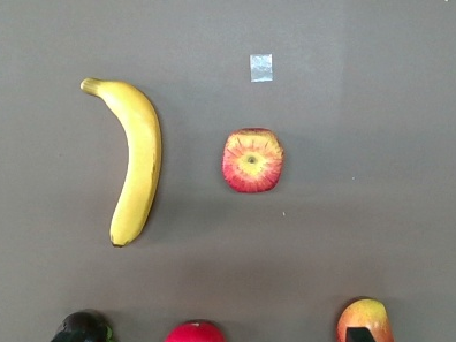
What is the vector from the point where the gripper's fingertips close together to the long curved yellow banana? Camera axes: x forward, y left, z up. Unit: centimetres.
(31.4, 12.1, 14.1)

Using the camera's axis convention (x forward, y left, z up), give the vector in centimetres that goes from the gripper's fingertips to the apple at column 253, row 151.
(28.5, -1.9, 8.2)

